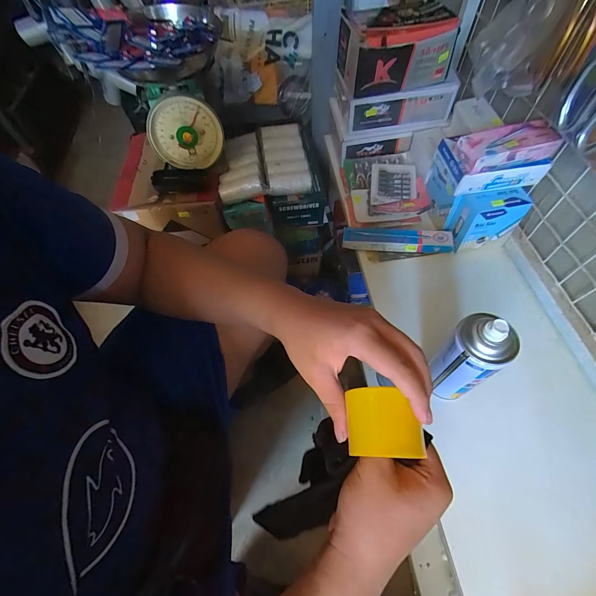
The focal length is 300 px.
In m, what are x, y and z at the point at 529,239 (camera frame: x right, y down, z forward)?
(0.429, -0.108, 0.564)

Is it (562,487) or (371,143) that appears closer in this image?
(562,487)

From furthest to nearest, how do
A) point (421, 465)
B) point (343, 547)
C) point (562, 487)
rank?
point (562, 487) → point (421, 465) → point (343, 547)

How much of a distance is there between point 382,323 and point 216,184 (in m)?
0.52

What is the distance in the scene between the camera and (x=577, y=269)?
0.48 metres

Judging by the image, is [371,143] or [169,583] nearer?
[169,583]

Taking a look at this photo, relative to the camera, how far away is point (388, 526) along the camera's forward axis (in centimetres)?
22.6

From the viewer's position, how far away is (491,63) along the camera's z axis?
50.6 cm

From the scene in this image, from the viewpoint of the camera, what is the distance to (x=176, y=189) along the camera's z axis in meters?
0.63

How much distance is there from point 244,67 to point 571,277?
81.4 cm

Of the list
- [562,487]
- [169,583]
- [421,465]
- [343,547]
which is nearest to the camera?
[343,547]

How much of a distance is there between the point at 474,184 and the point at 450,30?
11.36 inches

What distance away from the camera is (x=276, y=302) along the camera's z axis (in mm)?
309

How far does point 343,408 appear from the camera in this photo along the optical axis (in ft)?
0.90

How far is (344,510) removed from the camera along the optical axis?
0.24 meters

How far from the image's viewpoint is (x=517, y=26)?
1.522 feet

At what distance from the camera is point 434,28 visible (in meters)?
0.57

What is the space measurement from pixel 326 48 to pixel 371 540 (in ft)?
3.12

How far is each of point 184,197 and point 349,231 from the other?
348mm

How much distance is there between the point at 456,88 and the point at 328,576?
32.46 inches

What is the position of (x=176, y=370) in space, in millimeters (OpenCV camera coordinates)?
(-167, 99, 419)

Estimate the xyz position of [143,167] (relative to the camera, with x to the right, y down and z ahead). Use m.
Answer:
(-0.351, -0.296, 0.689)

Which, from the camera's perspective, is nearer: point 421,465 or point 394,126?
point 421,465
